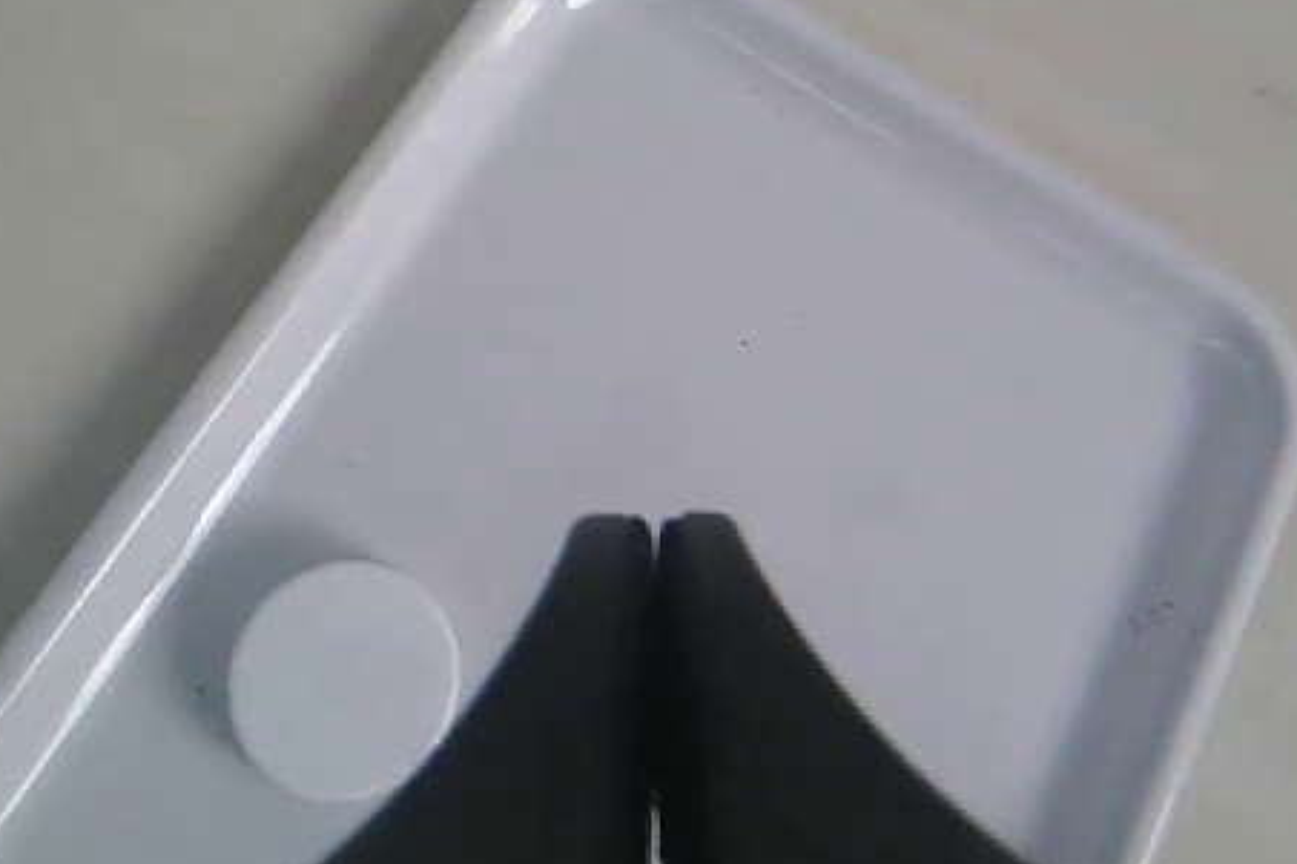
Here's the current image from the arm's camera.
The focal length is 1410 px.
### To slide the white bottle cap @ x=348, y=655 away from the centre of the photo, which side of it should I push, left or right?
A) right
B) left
A) right

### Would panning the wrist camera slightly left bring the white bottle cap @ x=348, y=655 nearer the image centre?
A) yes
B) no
A) yes

